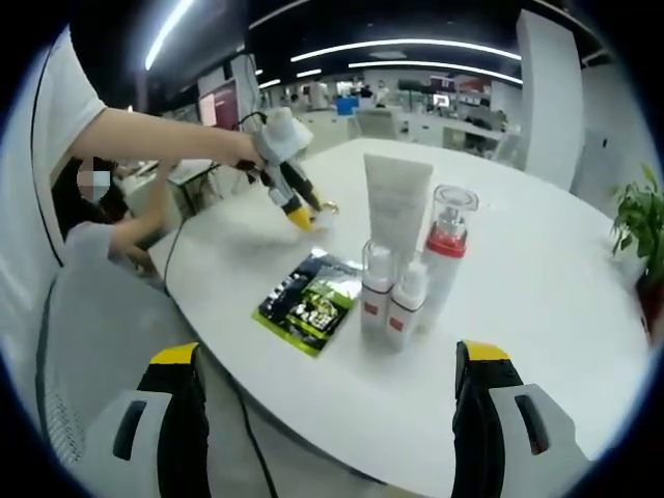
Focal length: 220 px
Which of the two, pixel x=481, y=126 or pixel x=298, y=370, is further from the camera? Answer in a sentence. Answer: Of pixel x=481, y=126 and pixel x=298, y=370, the more distant from the viewpoint is pixel x=481, y=126.
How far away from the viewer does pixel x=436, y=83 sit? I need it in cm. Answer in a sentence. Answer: From where the picture was taken, pixel x=436, y=83 is about 322.3 centimetres away.
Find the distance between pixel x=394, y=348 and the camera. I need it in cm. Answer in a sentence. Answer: The estimated depth of pixel x=394, y=348 from the camera is 22.5 centimetres.
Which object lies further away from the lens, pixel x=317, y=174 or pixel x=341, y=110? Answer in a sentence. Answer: Comparing how far pixel x=317, y=174 and pixel x=341, y=110 are from the camera, the farther is pixel x=341, y=110.
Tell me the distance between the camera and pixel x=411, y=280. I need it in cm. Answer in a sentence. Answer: The scene depth at pixel x=411, y=280 is 16.5 centimetres.
